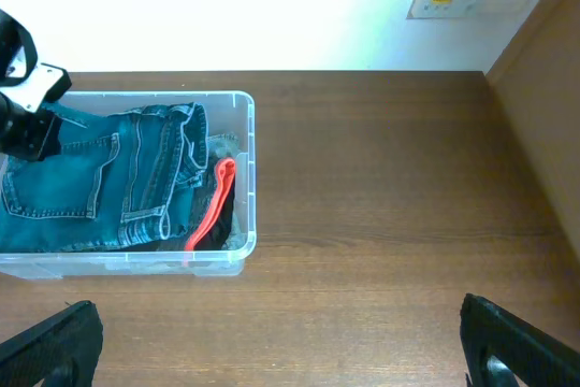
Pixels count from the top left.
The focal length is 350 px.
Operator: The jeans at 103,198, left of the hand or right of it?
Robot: Left
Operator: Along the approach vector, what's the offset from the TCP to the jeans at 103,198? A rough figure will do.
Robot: 36 cm
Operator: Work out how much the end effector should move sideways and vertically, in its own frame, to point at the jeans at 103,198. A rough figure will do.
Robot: 23 cm to the left; 13 cm down
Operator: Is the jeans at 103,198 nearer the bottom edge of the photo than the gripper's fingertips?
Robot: No
